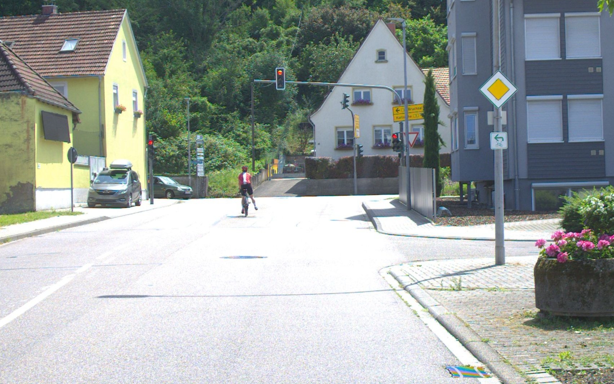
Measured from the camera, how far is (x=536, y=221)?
32620 mm

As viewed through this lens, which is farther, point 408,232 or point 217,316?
point 408,232

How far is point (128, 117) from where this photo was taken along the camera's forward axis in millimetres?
60925

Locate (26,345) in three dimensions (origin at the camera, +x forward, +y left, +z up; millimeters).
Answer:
(10994, 2495, -1356)

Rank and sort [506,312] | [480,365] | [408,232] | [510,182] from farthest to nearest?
[510,182] > [408,232] > [506,312] > [480,365]

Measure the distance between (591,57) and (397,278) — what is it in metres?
23.6

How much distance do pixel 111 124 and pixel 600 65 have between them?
27058 millimetres

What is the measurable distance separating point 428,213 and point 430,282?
23161mm

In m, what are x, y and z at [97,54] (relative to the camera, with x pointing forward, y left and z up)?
(60.05, 10.19, 6.66)

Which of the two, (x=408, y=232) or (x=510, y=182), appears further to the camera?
(x=510, y=182)

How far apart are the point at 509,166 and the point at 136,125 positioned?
2551 cm

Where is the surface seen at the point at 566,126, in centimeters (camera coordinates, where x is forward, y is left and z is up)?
(3963, -828, 209)

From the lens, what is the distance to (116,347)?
10704 mm

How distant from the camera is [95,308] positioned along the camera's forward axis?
1378cm

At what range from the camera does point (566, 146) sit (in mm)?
39552

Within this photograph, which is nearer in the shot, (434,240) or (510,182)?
(434,240)

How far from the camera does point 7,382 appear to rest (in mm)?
9007

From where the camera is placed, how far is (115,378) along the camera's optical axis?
908cm

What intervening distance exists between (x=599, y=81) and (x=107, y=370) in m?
32.3

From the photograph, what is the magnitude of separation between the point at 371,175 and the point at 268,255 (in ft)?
186

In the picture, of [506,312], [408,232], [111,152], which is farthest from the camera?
[111,152]

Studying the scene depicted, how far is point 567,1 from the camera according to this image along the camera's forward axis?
39.5 metres

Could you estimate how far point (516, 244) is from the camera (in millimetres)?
25602
